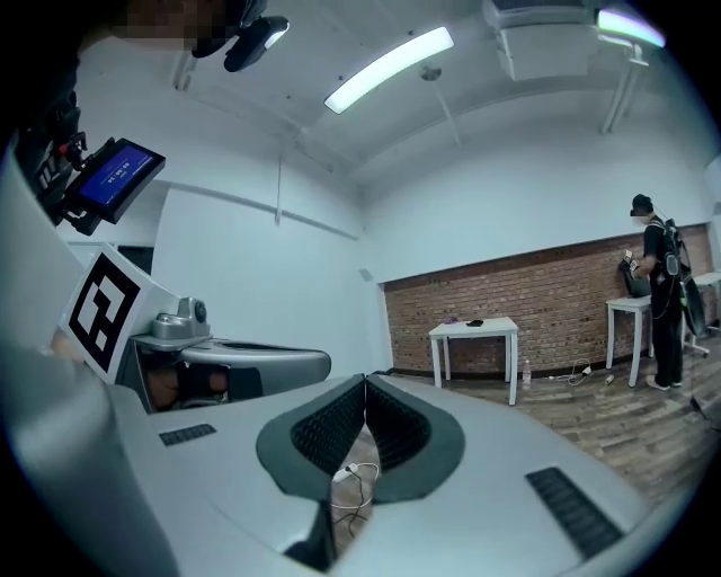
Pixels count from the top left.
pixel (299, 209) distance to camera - 1.74 m
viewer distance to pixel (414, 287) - 2.34 m
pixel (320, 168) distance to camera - 2.04 m
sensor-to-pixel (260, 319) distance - 1.30 m
